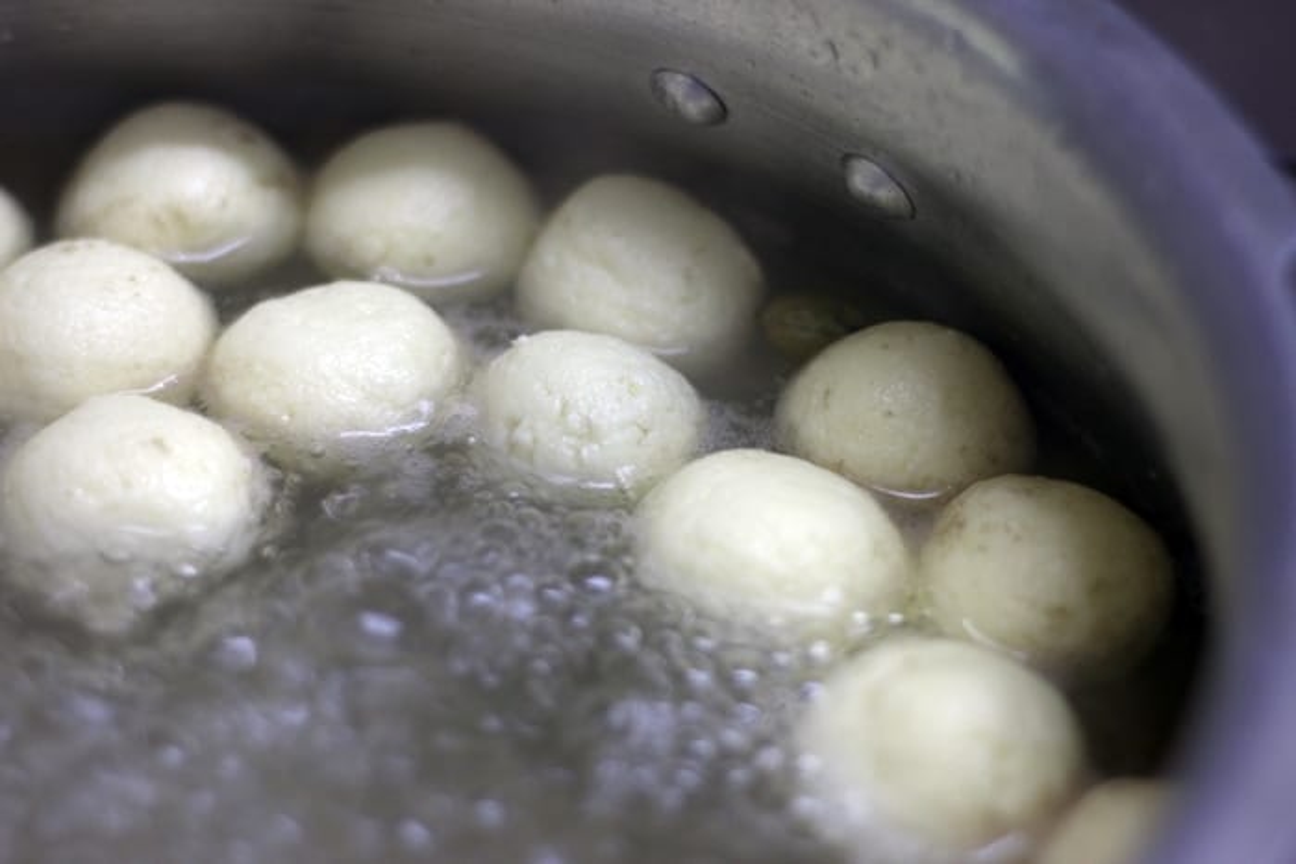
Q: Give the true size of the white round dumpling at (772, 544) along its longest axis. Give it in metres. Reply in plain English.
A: It's about 0.043 metres long.
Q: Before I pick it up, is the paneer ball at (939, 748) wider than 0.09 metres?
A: nope
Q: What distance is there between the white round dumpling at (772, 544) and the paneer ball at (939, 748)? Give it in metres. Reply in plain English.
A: 0.044 metres
